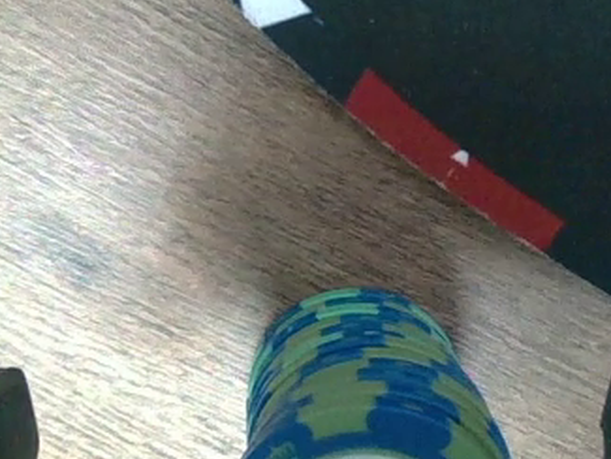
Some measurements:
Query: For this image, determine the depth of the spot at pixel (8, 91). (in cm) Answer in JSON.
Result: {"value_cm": 13.0}
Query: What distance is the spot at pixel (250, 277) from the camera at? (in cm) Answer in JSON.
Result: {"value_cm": 13.8}
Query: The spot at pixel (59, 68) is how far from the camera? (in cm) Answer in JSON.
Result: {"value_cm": 12.8}
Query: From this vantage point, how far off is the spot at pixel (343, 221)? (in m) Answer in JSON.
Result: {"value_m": 0.134}
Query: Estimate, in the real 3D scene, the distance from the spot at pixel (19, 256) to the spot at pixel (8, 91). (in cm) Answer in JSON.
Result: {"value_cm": 3.1}
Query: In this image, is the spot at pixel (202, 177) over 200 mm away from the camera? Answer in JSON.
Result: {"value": false}
